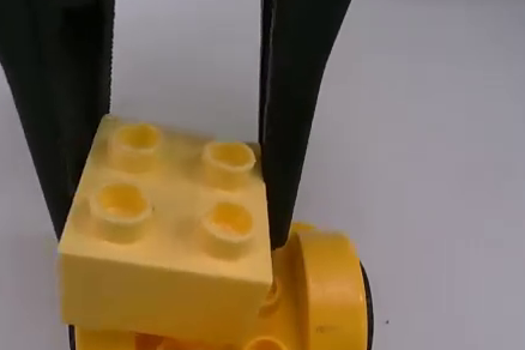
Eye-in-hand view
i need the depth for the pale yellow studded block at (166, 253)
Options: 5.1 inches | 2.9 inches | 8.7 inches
2.9 inches
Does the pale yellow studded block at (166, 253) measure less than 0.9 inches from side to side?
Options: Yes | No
No
